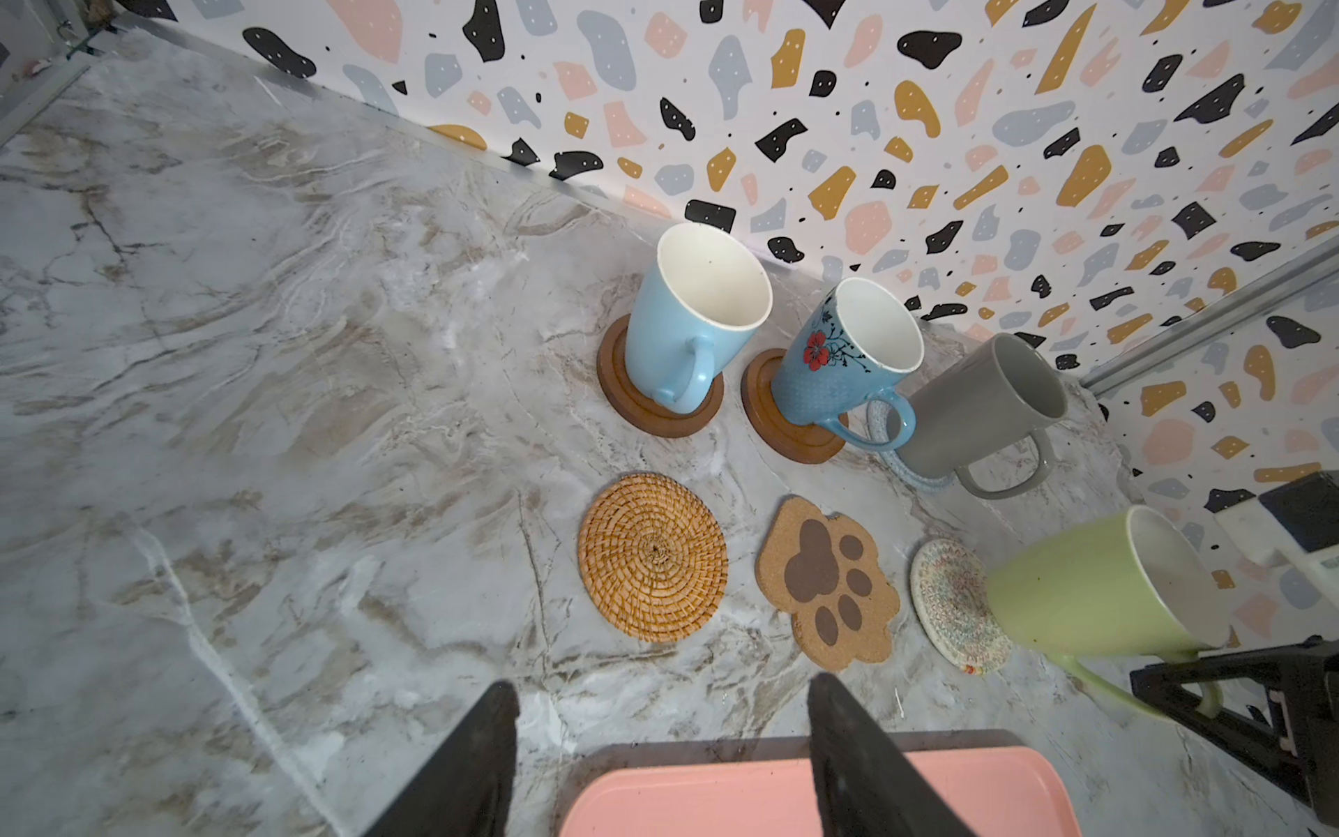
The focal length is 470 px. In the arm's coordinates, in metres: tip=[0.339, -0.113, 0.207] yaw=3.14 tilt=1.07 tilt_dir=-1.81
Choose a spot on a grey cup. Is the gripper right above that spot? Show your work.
Grey cup: at (992, 402)
Where the gripper would land: (521, 728)
Offset right in the picture ≈ 0.320 m
Offset up in the picture ≈ 0.208 m
Picture right, in the arm's axes = (cos(yaw), sin(yaw)) = (cos(3.14), sin(3.14)) = (-1.000, 0.002)
Picture up, in the arm's axes = (-sin(yaw), cos(yaw)) = (-0.002, -1.000)
Move = offset right · picture right + offset up · picture up = 0.320 · (-1.000, 0.002) + 0.208 · (-0.002, -1.000) = (-0.320, -0.207) m
Goal = tip + move = (0.339, -0.113) + (-0.320, -0.207) = (0.019, -0.320) m
Length of the move = √((-0.320)² + (-0.207)²) = 0.381 m
Lined up (within 0.02 m)? 0.381 ≥ 0.02, so no
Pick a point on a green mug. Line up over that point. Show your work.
Green mug: at (1109, 591)
Where the gripper would land: (521, 728)
Offset right in the picture ≈ 0.329 m
Offset up in the picture ≈ 0.067 m
Picture right, in the arm's axes = (cos(yaw), sin(yaw)) = (cos(3.14), sin(3.14)) = (-1.000, 0.002)
Picture up, in the arm's axes = (-sin(yaw), cos(yaw)) = (-0.002, -1.000)
Move = offset right · picture right + offset up · picture up = 0.329 · (-1.000, 0.002) + 0.067 · (-0.002, -1.000) = (-0.329, -0.066) m
Goal = tip + move = (0.339, -0.113) + (-0.329, -0.066) = (0.010, -0.179) m
Length of the move = √((-0.329)² + (-0.066)²) = 0.336 m
Lined up already (within 0.02 m)? 0.336 ≥ 0.02, so no
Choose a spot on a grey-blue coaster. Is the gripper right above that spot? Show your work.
Grey-blue coaster: at (881, 420)
Where the gripper would land: (521, 728)
Offset right in the picture ≈ 0.309 m
Offset up in the picture ≈ 0.246 m
Picture right, in the arm's axes = (cos(yaw), sin(yaw)) = (cos(3.14), sin(3.14)) = (-1.000, 0.002)
Picture up, in the arm's axes = (-sin(yaw), cos(yaw)) = (-0.002, -1.000)
Move = offset right · picture right + offset up · picture up = 0.309 · (-1.000, 0.002) + 0.246 · (-0.002, -1.000) = (-0.309, -0.245) m
Goal = tip + move = (0.339, -0.113) + (-0.309, -0.245) = (0.030, -0.358) m
Length of the move = √((-0.309)² + (-0.245)²) = 0.394 m
Lined up (within 0.02 m)? 0.394 ≥ 0.02, so no
